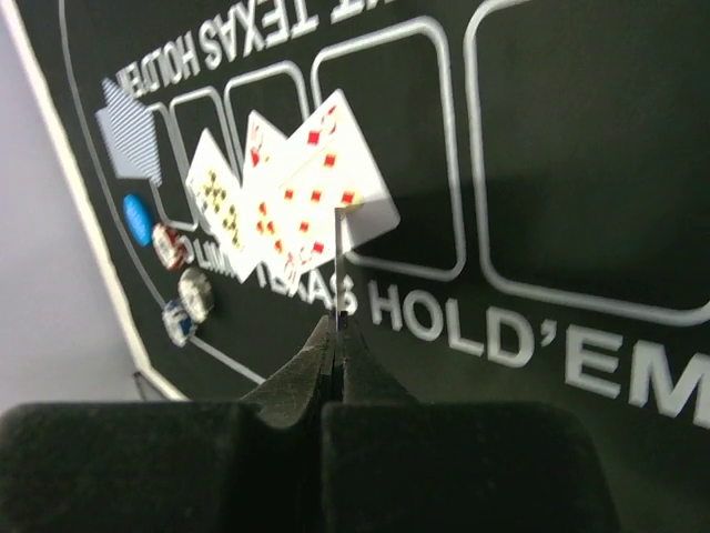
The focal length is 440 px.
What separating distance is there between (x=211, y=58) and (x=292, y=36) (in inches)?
2.96

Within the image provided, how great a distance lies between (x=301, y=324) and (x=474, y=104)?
0.576 ft

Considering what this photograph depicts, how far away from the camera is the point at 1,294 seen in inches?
24.28

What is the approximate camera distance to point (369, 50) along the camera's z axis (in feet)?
0.536

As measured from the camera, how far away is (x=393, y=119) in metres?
0.167

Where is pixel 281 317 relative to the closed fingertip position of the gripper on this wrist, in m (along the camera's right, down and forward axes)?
(-0.045, 0.012, 0.141)

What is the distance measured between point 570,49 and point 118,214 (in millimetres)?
489

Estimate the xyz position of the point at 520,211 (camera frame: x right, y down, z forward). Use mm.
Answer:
(54, -19, 143)

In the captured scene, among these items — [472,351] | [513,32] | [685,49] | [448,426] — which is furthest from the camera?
[472,351]

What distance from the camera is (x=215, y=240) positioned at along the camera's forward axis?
12.68 inches

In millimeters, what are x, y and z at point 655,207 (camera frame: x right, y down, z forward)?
(80, -17, 115)

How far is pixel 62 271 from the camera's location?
663mm

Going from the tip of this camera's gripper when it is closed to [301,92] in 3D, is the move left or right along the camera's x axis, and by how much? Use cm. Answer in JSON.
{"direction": "left", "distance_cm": 2.0}

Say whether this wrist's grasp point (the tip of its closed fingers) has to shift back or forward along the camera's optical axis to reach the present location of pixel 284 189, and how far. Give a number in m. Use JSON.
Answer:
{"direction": "forward", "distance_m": 0.086}

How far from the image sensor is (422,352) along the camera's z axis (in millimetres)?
203

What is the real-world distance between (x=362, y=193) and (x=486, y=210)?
6.1 centimetres

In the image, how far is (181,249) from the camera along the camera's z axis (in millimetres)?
371

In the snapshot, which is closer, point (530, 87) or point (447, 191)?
point (530, 87)

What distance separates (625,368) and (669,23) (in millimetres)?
96

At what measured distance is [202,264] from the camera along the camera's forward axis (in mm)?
356

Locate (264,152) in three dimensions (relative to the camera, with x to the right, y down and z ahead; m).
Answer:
(-0.051, -0.063, 0.237)

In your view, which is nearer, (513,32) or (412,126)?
(513,32)

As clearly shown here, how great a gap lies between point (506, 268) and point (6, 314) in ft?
2.414

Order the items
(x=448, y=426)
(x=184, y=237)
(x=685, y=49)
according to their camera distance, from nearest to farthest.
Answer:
(x=448, y=426)
(x=685, y=49)
(x=184, y=237)

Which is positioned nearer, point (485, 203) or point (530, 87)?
point (530, 87)

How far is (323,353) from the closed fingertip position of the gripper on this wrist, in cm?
4.1

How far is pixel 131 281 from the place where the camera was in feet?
1.788
